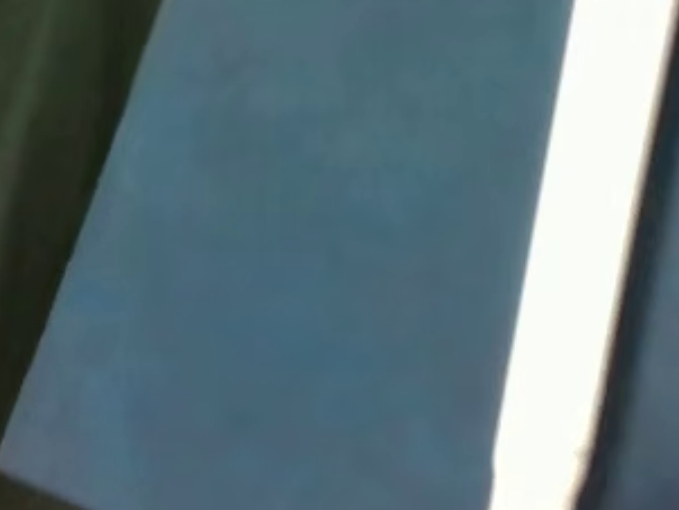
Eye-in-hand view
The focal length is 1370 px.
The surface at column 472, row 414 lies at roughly 10.3 inches from the camera.
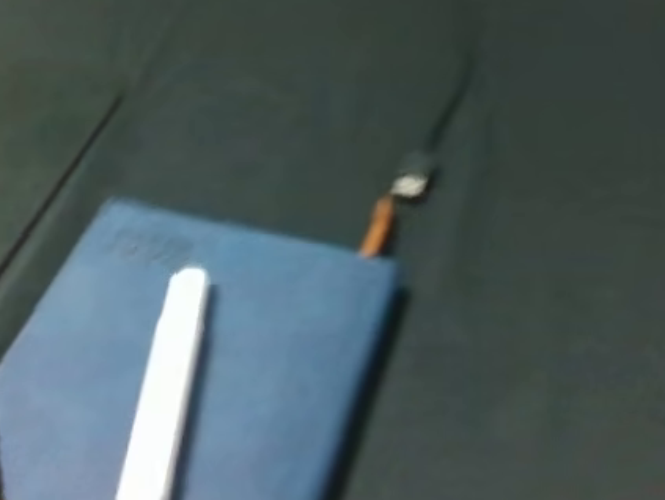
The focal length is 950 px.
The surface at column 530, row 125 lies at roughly 21.2 inches from the camera.
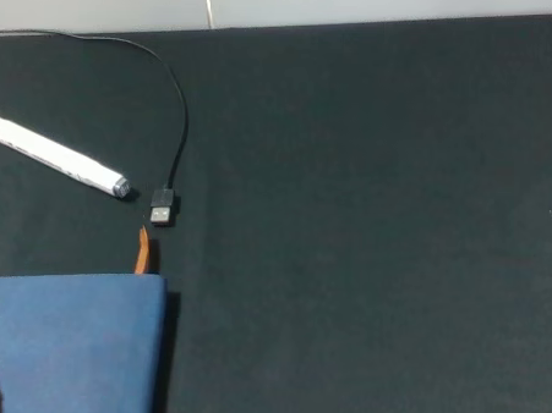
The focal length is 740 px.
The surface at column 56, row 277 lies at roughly 17.8 inches from the camera.
